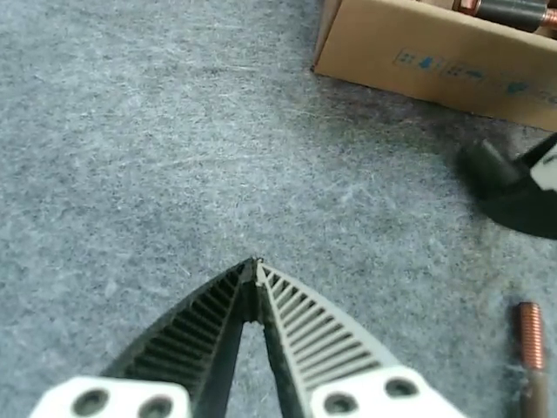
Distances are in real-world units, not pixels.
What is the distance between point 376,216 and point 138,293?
0.349ft

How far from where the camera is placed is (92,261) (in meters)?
0.156

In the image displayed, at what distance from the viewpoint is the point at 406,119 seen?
0.195m

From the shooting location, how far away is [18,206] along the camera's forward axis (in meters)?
0.159

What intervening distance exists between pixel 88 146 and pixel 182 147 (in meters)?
0.039

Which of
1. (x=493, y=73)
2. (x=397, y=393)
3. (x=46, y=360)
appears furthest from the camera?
(x=493, y=73)

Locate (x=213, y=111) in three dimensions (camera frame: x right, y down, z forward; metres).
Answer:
(-0.030, -0.046, 0.183)

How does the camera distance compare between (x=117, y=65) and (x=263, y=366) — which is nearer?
(x=263, y=366)

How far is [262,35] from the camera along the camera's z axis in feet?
0.653

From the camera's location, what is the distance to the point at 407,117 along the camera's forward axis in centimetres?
19.6

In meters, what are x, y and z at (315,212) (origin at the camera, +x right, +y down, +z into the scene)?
(0.017, 0.001, 0.175)

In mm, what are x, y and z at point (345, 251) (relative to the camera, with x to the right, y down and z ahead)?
(29, 18, 171)

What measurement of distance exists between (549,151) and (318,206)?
100 mm

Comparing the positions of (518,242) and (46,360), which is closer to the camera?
(46,360)

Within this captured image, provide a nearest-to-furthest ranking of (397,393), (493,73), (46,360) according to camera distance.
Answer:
(397,393) → (46,360) → (493,73)

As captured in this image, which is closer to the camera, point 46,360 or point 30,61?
point 46,360

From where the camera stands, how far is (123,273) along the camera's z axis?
0.513 feet

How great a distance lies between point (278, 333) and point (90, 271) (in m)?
0.095

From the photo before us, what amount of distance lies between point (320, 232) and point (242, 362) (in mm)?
62

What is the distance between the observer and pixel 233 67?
0.627 ft

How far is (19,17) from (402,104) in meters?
0.189

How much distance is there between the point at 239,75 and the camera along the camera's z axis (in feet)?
0.624

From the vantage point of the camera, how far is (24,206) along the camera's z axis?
159mm
